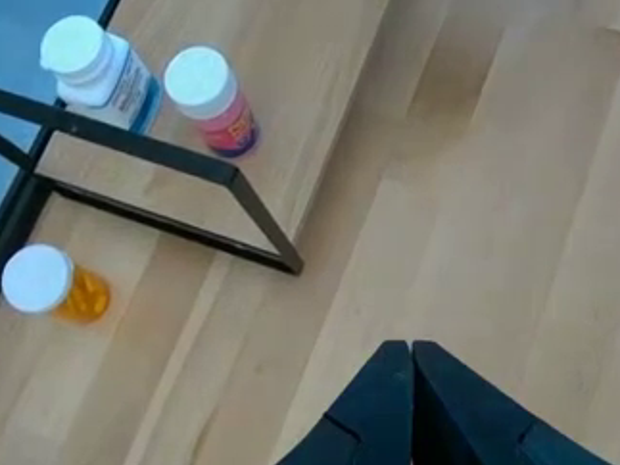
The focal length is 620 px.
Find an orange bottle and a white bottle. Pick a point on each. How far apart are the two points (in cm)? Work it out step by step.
Orange bottle: pixel (50, 285), depth ≈ 39.8 cm
White bottle: pixel (106, 83), depth ≈ 37.9 cm
Difference across the image ≈ 13.1 cm
Depth difference = 39.8 − 37.9 = 1.9 cm
Distance = √(difference across the image² + depth difference²) = √(13.1² + 1.9²) = 13.2 cm
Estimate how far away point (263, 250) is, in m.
0.410
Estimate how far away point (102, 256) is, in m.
0.468
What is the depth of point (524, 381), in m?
0.417
